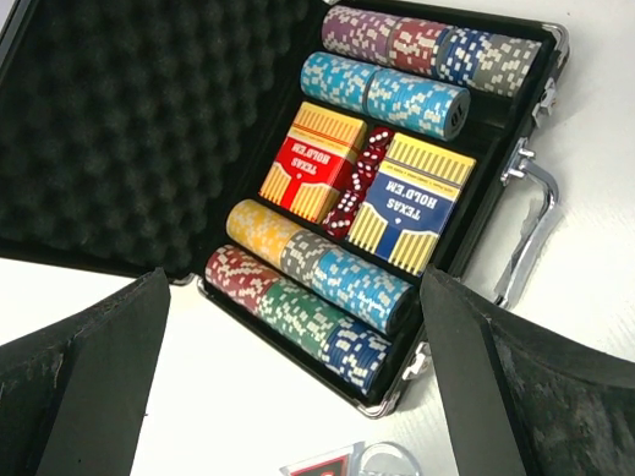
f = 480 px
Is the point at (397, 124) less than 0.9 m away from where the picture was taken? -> Yes.
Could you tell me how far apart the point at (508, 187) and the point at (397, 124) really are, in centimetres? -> 9.5 cm.
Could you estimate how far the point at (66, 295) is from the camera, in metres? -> 0.589 m.
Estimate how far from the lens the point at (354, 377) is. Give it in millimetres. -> 333 mm.
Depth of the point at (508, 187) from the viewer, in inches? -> 13.7 in.
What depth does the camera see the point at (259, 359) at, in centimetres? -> 42.9 cm.
